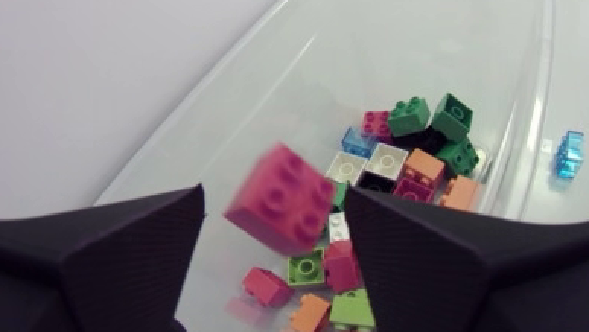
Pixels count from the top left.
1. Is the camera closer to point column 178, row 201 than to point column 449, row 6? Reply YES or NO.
YES
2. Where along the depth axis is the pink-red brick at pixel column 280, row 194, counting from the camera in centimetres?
around 10.7cm
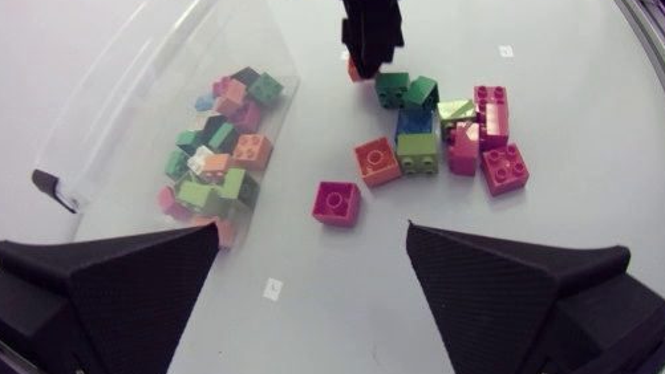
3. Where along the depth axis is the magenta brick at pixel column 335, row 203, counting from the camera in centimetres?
around 25.1cm
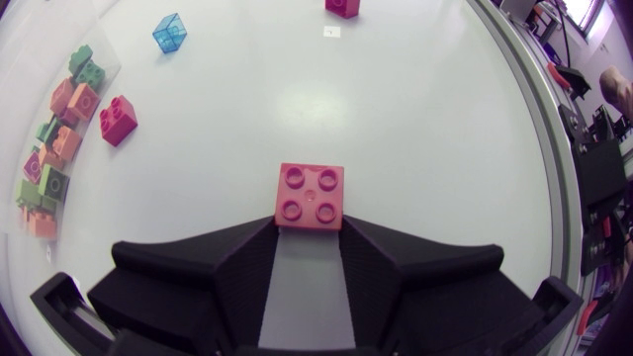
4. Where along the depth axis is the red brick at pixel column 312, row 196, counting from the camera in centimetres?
around 11.1cm
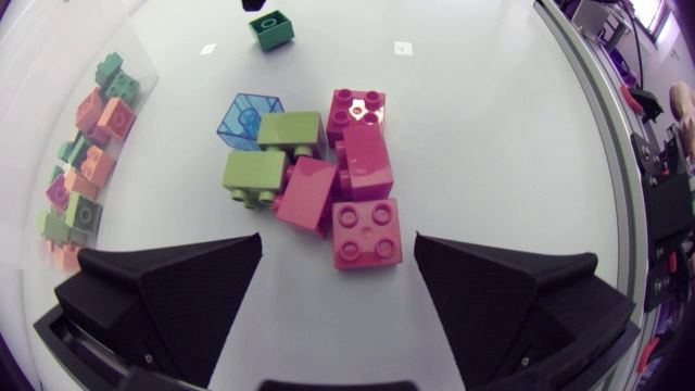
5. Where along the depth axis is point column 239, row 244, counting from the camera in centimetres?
around 8.5cm
